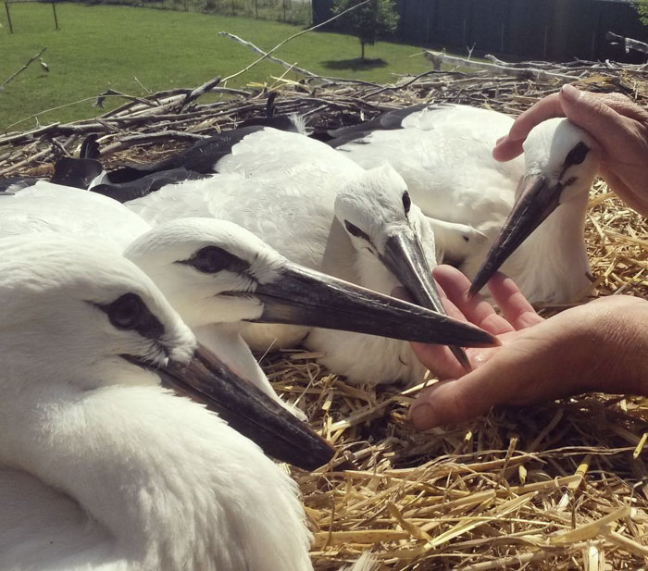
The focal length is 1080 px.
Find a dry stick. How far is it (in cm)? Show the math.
Location: (498, 68)
Edge pixels: (426, 56), (578, 79)
Span in pixels = √((578 − 426)² + (79 − 56)²) = 154 px
Physical span ≈ 45.0 cm
Distance = focal length × physical span / span in pixels = 1080 × 45.0 / 154 = 315.6 cm
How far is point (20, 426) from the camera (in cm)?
119.0
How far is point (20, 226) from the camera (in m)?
1.72
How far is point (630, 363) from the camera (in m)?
1.51
